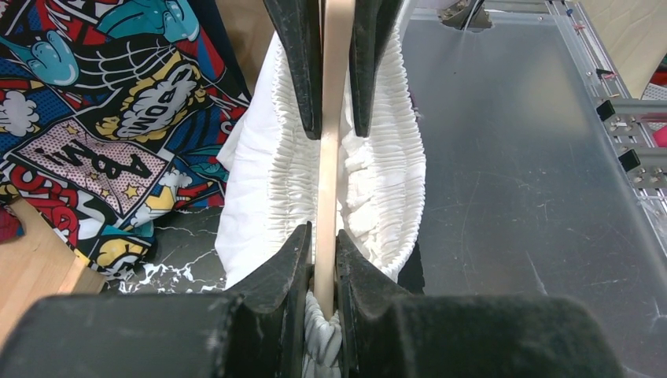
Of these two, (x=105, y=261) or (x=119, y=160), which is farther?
(x=119, y=160)

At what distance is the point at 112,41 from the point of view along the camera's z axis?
0.990ft

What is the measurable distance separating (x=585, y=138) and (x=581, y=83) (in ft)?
0.449

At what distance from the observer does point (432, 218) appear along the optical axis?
0.512 m

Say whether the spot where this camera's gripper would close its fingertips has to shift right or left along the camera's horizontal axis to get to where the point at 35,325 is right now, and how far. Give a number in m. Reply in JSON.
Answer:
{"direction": "left", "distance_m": 0.025}

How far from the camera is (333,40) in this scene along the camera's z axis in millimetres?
102

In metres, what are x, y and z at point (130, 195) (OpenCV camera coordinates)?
(-0.257, 0.004, 0.442)

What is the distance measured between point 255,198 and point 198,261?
0.339m

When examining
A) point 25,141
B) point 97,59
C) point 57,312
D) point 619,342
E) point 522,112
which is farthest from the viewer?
point 522,112

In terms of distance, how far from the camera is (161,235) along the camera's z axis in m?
0.471

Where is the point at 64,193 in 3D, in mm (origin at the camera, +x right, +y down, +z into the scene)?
(-328, 1, 419)

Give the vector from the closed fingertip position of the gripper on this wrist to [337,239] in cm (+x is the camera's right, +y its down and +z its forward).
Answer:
(0.6, -0.1, -2.5)

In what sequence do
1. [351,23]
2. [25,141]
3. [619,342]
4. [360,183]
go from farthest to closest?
1. [619,342]
2. [25,141]
3. [360,183]
4. [351,23]

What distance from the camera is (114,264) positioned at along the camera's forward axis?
419mm

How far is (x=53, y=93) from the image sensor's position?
372mm

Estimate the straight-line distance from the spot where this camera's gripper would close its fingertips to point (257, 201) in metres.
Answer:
0.037

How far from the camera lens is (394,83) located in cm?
17.1

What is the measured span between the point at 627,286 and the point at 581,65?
446 millimetres

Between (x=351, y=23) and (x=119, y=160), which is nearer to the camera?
(x=351, y=23)

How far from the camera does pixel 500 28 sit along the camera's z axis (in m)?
0.715

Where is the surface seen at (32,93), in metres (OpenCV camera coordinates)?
(-0.324, -0.109, 0.368)

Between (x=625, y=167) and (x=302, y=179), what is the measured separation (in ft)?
2.198

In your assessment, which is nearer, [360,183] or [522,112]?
[360,183]

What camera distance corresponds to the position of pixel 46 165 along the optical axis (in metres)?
0.400

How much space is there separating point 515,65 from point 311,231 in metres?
0.705

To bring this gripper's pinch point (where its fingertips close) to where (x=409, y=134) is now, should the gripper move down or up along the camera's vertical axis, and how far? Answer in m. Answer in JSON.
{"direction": "up", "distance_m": 0.048}

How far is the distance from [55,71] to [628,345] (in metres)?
0.757
